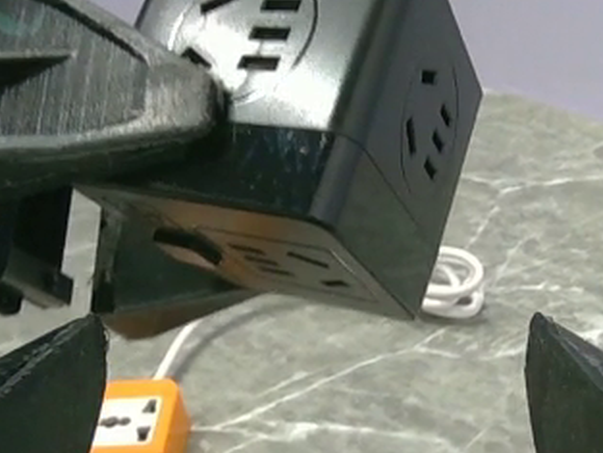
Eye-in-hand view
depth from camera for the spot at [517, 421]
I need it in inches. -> 16.5 in.
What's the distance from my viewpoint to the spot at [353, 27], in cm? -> 13.3 cm.
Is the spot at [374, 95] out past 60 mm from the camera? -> Yes.
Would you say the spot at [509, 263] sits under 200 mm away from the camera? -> No.
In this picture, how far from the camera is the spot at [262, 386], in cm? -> 46.8 cm.
